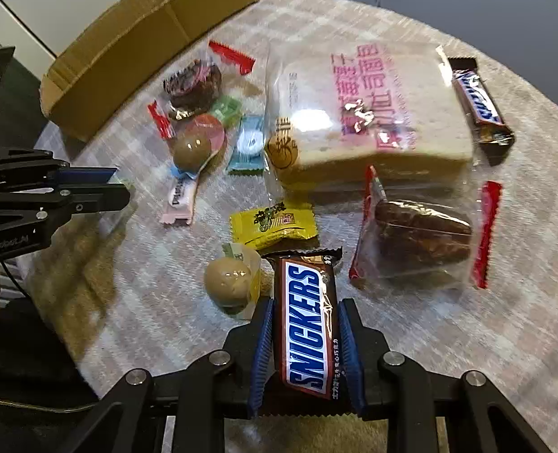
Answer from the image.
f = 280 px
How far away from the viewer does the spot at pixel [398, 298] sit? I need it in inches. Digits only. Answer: 5.0
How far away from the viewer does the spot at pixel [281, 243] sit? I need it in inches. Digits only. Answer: 5.8
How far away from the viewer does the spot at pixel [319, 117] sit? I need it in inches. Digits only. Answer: 5.0
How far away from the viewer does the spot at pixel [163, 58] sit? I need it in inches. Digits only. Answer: 8.8
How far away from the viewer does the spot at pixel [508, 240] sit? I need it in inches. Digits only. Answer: 4.6
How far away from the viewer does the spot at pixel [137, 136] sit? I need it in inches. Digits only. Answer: 8.1
